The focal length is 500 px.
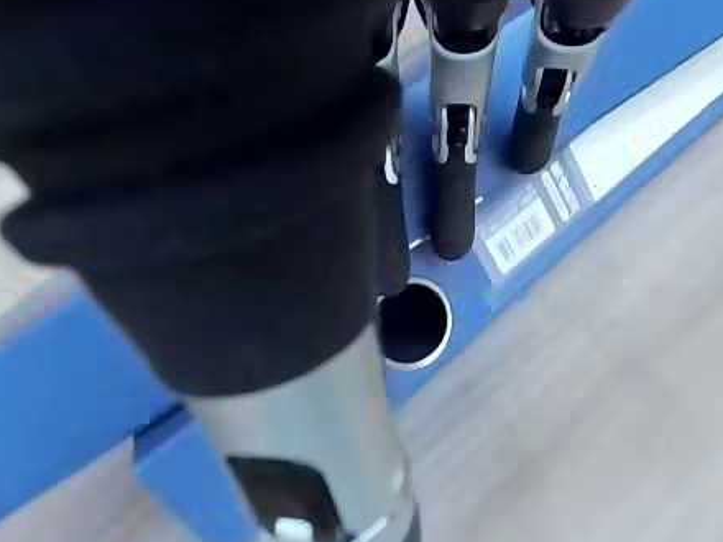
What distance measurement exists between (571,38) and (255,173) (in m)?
0.092

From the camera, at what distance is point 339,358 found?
6.1 cm

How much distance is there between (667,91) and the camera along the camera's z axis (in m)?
0.171

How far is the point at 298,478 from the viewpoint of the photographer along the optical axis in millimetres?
66

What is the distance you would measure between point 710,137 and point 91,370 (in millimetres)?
225

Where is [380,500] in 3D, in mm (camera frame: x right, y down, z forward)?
(3, 33, 71)

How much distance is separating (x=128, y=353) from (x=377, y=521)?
0.091 meters

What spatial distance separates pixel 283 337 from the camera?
5.7 centimetres

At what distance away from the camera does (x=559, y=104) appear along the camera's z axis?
126 millimetres

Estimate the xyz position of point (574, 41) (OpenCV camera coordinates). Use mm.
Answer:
(47, -51, 109)

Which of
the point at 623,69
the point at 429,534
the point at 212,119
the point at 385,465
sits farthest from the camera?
the point at 623,69

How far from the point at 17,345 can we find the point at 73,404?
0.81 inches

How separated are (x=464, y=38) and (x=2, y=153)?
8.9cm

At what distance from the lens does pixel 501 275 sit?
0.523ft

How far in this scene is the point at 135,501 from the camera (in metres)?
0.193

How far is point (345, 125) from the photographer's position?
5.2 centimetres

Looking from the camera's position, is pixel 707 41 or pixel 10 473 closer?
pixel 10 473

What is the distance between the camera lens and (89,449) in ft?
0.462

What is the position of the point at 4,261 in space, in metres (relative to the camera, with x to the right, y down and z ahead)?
(-0.220, -0.005, 0.325)

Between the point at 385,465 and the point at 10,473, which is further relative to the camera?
the point at 10,473

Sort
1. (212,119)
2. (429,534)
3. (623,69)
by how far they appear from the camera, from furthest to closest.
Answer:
(623,69)
(429,534)
(212,119)

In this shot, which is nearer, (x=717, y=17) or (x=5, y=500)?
(x=5, y=500)
